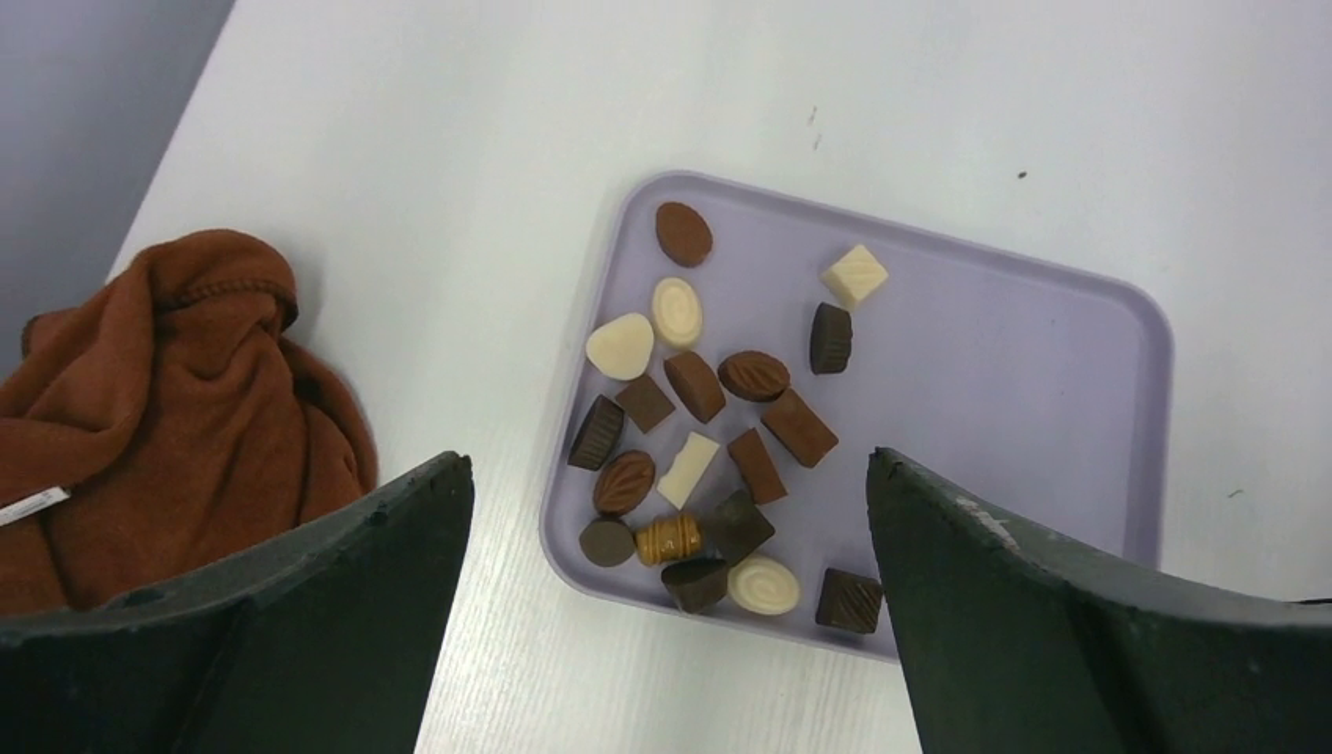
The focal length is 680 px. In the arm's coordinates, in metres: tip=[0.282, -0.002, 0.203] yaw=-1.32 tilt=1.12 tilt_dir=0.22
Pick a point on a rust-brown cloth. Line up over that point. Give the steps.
Rust-brown cloth: pixel (157, 377)
Where the gripper would land: (645, 509)
Gap right in the image ~ -0.198 m
Gap up in the image ~ 0.049 m
Image right, in the arm's axes = (cos(yaw), sin(yaw)) = (cos(-1.32), sin(-1.32)) = (0.248, -0.969)
Image up, in the arm's axes = (-sin(yaw), cos(yaw)) = (0.969, 0.248)
Move = gap right * image right + gap up * image up = -0.198 * (0.248, -0.969) + 0.049 * (0.969, 0.248) = (-0.002, 0.204) m
New position = tip + move = (0.282, -0.002) + (-0.002, 0.204) = (0.280, 0.202) m
Distance to move = sqrt((-0.002)**2 + 0.204**2) = 0.204 m
Lined up to begin with (within 0.02 m)? 0.204 >= 0.02, so no
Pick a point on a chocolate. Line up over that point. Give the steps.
Chocolate: pixel (691, 385)
Where the gripper would land: (645, 509)
Gap right in the image ~ 0.021 m
Gap up in the image ~ 0.058 m
Image right, in the arm's axes = (cos(yaw), sin(yaw)) = (cos(-1.32), sin(-1.32)) = (0.248, -0.969)
Image up, in the arm's axes = (-sin(yaw), cos(yaw)) = (0.969, 0.248)
Move = gap right * image right + gap up * image up = 0.021 * (0.248, -0.969) + 0.058 * (0.969, 0.248) = (0.061, -0.006) m
New position = tip + move = (0.282, -0.002) + (0.061, -0.006) = (0.343, -0.008) m
Distance to move = sqrt(0.061**2 + (-0.006)**2) = 0.061 m
Lined up to begin with (within 0.02 m)? 0.061 >= 0.02, so no
